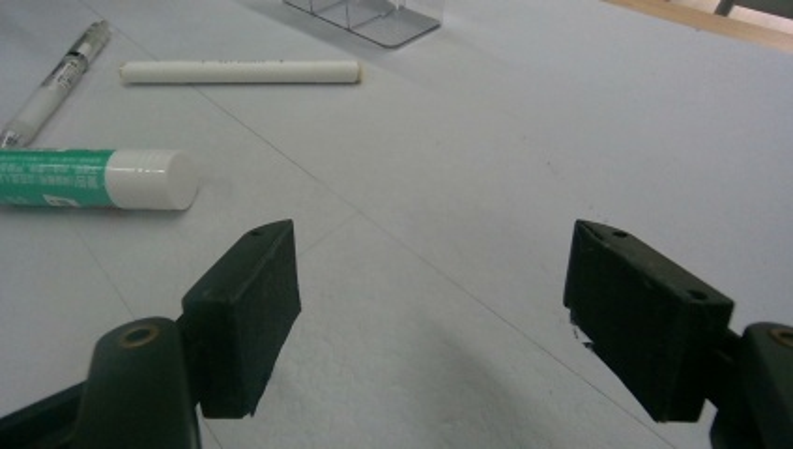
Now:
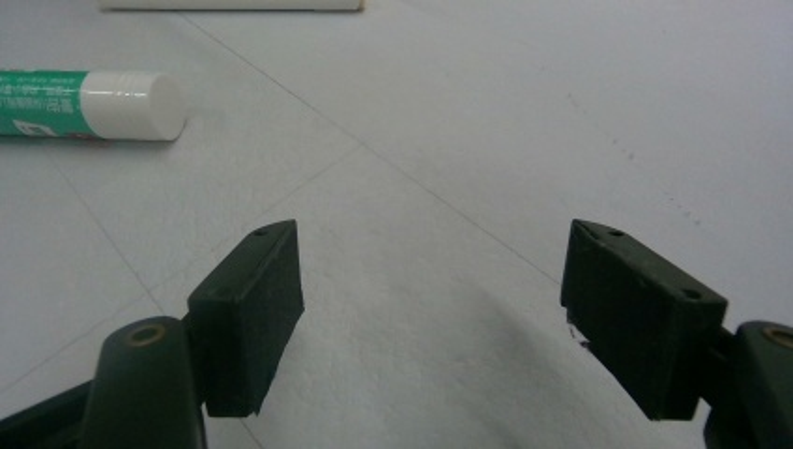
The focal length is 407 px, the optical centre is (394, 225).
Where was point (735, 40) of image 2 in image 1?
[699, 109]
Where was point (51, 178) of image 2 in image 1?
[73, 246]
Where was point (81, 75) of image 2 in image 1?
[107, 154]
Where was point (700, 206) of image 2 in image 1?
hidden
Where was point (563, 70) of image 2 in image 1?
[543, 138]
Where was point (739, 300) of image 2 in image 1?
hidden
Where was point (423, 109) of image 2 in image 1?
[415, 177]
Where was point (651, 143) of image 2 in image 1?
[624, 208]
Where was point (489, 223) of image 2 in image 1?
[474, 287]
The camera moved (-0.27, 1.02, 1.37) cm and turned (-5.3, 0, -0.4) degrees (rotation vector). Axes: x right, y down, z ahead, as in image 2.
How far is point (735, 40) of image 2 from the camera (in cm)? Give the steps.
In image 1: (699, 109)
Lens distortion: small
Without the rotation = (699, 109) rotated by (5.3, 0, 0.4) degrees = (710, 69)
Parallax in y = 69 - 40 = 29 px
Pixels from centre = 69 - 225 = -156 px
Depth = (focal length · move down - pixels from centre · move ahead) / parallax = (407 · 1.02 - (-156) · 1.37) / 29 = (415.14 - (-213.72)) / 29 = 628.86 / 29 = 21.7 cm
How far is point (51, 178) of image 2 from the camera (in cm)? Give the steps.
In image 1: (73, 246)
Lens distortion: small
Without the rotation = (73, 246) rotated by (5.3, 0, 0.4) degrees = (73, 206)
Parallax in y = 206 - 178 = 28 px
Pixels from centre = 206 - 225 = -19 px
Depth = (focal length · move down - pixels from centre · move ahead) / parallax = (407 · 1.02 - (-19) · 1.37) / 28 = (415.14 - (-26.03)) / 28 = 441.17 / 28 = 15.8 cm
